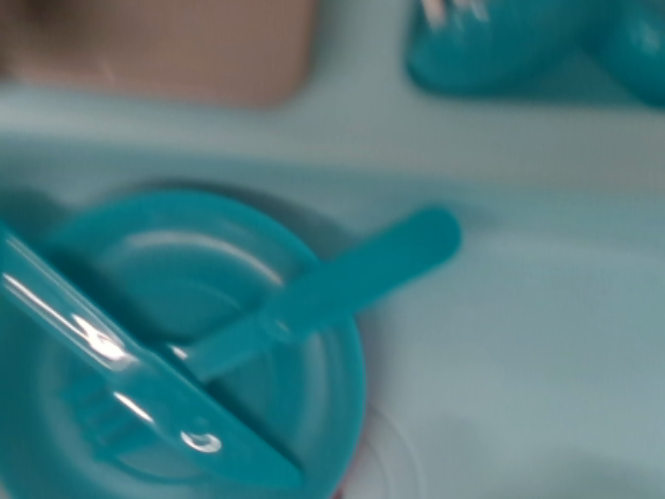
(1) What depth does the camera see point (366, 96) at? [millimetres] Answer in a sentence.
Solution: The estimated depth of point (366, 96) from the camera is 194 millimetres.
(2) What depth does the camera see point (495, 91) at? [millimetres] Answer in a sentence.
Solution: The estimated depth of point (495, 91) from the camera is 196 millimetres.
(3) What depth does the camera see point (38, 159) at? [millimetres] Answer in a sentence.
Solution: The estimated depth of point (38, 159) from the camera is 233 millimetres.
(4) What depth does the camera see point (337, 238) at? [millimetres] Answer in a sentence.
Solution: The estimated depth of point (337, 238) from the camera is 252 millimetres.
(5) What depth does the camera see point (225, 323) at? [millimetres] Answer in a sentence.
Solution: The estimated depth of point (225, 323) from the camera is 248 millimetres.
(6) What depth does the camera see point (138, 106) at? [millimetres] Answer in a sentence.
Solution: The estimated depth of point (138, 106) from the camera is 191 millimetres.
